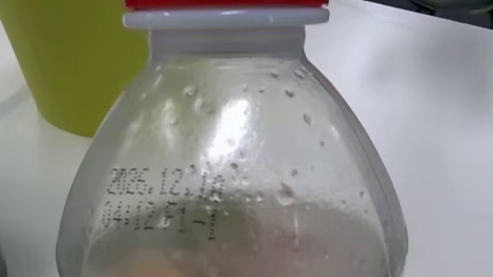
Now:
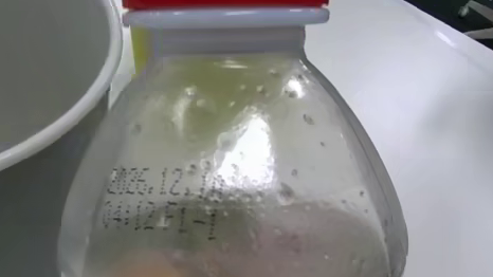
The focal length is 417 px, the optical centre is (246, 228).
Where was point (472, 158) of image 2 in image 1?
[427, 95]
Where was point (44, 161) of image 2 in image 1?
out of view
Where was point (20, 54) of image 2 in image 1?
out of view
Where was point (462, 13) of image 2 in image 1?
hidden
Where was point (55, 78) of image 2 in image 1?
out of view
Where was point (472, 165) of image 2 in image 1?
[430, 101]
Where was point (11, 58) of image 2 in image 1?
out of view
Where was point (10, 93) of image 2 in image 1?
out of view
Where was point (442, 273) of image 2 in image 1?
[440, 207]
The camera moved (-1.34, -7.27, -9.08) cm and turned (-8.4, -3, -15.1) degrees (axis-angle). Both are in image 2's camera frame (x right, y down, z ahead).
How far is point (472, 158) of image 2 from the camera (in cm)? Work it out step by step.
Match in image 1: (427, 95)
Lens distortion: small
Corrected for the turn = (427, 95) rotated by (8.4, 3, 15.1) degrees = (503, 80)
Shift in y = 80 - 158 = -78 px
Pixels from centre = 80 - 228 = -148 px
Depth = (focal length * move down - pixels from centre * move ahead) / shift = (417 * (-7.27) - (-148) * (-9.08)) / (-78) = (-3031.59 - 1343.84) / (-78) = -4375.43 / (-78) = 56.1 cm
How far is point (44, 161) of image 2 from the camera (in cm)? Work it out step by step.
Match in image 1: out of view, so can't triangulate
Depth by eye ~ 18.4 cm
